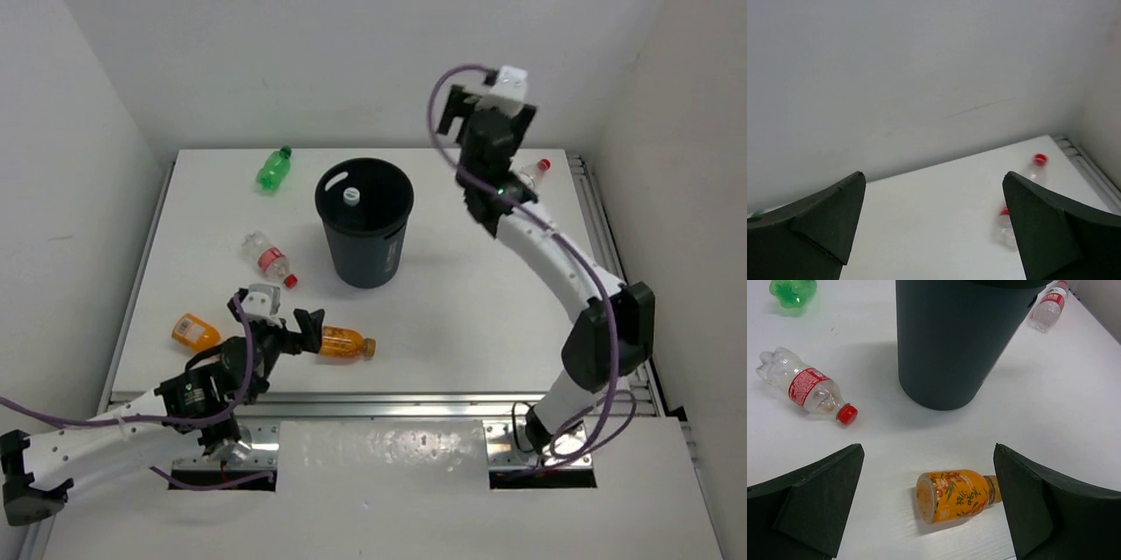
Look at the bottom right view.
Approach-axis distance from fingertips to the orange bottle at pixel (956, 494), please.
2.7 cm

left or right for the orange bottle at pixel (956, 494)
Right

